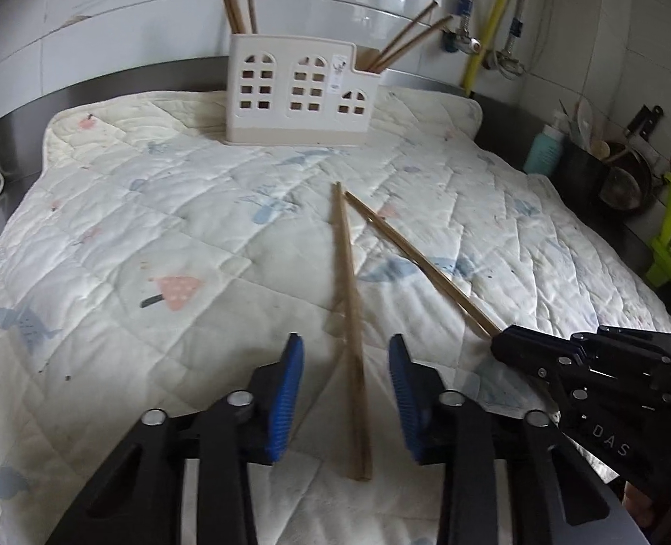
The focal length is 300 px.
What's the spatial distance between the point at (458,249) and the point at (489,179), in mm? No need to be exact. 230
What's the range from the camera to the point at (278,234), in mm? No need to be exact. 204
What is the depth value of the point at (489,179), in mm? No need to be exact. 376
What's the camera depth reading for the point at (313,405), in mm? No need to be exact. 119
